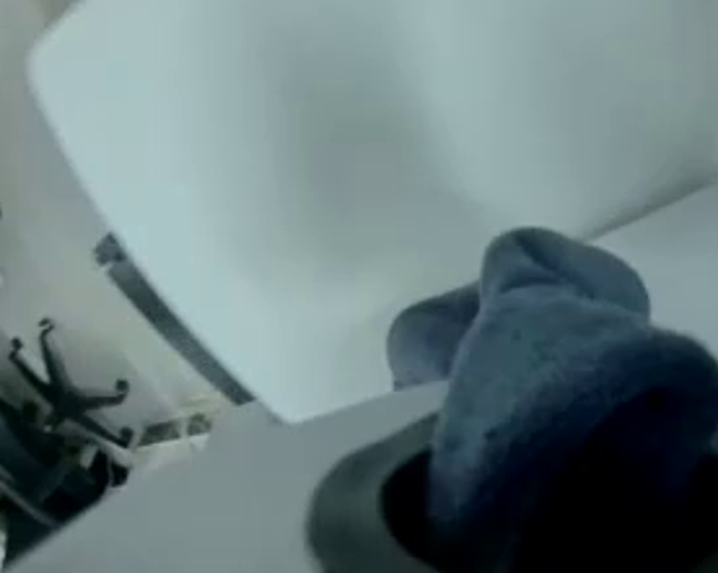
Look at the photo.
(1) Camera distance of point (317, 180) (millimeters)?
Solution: The depth is 240 mm.
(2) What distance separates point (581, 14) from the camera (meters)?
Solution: Roughly 0.153 m from the viewpoint.
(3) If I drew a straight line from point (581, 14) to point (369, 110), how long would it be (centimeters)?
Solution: Roughly 13.5 cm.
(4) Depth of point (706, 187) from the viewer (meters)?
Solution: Depth: 0.197 m.
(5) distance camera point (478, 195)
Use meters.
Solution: 0.230 m.
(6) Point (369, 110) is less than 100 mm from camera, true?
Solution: No.
